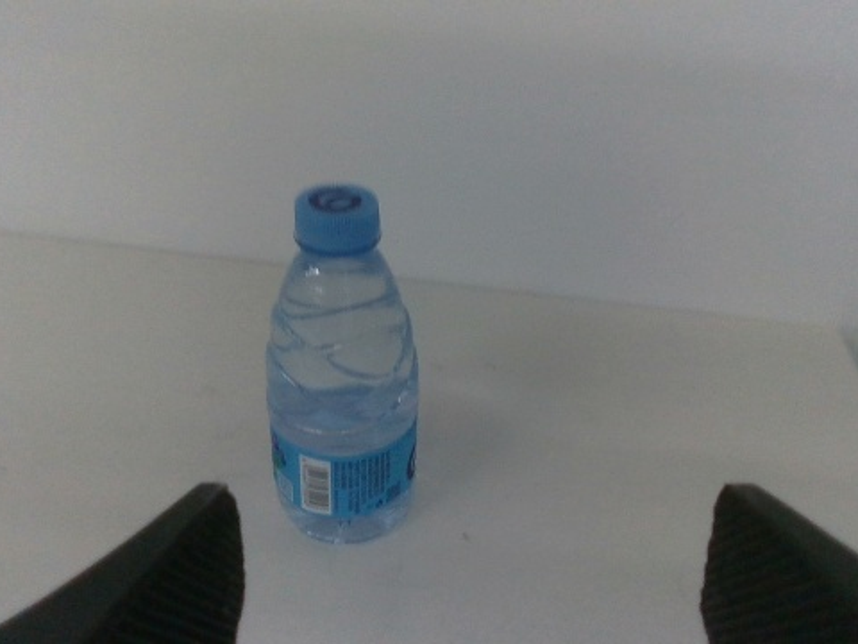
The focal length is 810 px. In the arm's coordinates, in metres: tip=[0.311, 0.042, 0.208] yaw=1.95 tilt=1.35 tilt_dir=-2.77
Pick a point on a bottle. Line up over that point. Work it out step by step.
Bottle: pixel (342, 398)
Where the gripper would land: below the image
Offset right in the image ≈ -0.039 m
Offset up in the image ≈ 0.169 m
Image right, in the arm's axes = (cos(yaw), sin(yaw)) = (cos(1.95), sin(1.95)) = (-0.370, 0.929)
Image up, in the arm's axes = (-sin(yaw), cos(yaw)) = (-0.929, -0.370)
Move = offset right · image right + offset up · image up = -0.039 · (-0.370, 0.929) + 0.169 · (-0.929, -0.370) = (-0.143, -0.099) m
New position = tip + move = (0.311, 0.042) + (-0.143, -0.099) = (0.168, -0.057) m
Length of the move = √((-0.143)² + (-0.099)²) = 0.174 m
Lined up already (within 0.02 m)? 0.174 ≥ 0.02, so no
